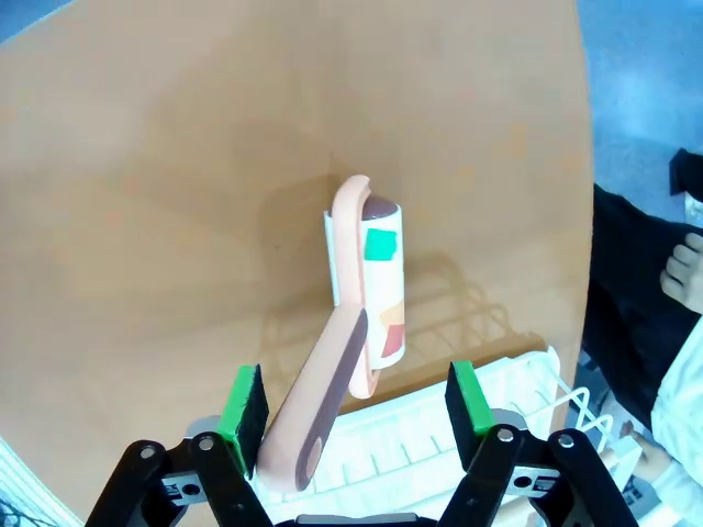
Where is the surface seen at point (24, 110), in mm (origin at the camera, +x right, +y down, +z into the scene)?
(-199, -97, 170)

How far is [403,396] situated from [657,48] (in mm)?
1820

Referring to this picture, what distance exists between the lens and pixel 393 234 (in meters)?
0.20

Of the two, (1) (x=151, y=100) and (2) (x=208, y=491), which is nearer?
(2) (x=208, y=491)

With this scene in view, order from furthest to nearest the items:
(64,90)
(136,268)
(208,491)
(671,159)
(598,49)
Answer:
(671,159)
(598,49)
(136,268)
(64,90)
(208,491)

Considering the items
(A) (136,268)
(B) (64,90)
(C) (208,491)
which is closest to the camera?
(C) (208,491)

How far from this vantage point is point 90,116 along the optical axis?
0.19 meters

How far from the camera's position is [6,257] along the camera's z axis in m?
0.20

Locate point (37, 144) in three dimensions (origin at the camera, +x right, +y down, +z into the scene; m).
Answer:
(-0.191, -0.077, 0.181)

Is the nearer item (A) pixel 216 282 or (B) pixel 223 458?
(B) pixel 223 458

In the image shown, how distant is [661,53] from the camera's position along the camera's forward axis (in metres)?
1.14

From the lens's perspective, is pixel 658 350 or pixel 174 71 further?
pixel 658 350

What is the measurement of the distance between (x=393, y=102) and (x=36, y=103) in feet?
0.73

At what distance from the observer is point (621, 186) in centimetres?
134.3

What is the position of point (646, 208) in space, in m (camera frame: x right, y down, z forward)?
(1.322, -0.276, 1.422)

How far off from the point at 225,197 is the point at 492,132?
17.9cm

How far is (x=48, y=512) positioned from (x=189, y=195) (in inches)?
24.37

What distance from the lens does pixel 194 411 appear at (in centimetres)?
28.3

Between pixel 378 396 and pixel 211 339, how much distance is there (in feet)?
0.47

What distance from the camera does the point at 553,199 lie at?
0.915 ft

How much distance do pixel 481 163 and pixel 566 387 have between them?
0.22m

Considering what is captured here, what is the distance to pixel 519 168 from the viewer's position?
0.26 m

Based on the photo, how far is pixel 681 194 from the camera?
4.773 ft
